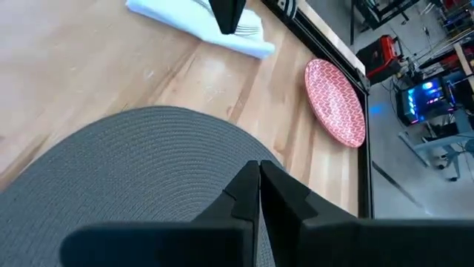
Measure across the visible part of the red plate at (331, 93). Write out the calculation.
Real size ≈ 19.5 cm
Edge pixels: (316, 59), (353, 147)
Size in the image = √((353 - 316)² + (147 - 59)²) = 95 px
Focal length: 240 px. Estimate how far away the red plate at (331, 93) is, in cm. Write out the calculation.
Distance from the camera = focal length · real size / size in the image = 240 · 19.5 / 95 = 49.3 cm
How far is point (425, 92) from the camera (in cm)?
214.2
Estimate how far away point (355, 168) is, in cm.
46.8
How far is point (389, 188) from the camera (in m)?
1.699
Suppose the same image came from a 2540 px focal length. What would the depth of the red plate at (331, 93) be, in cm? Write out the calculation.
Distance from the camera = focal length · real size / size in the image = 2540 · 19.5 / 95 = 521.4 cm
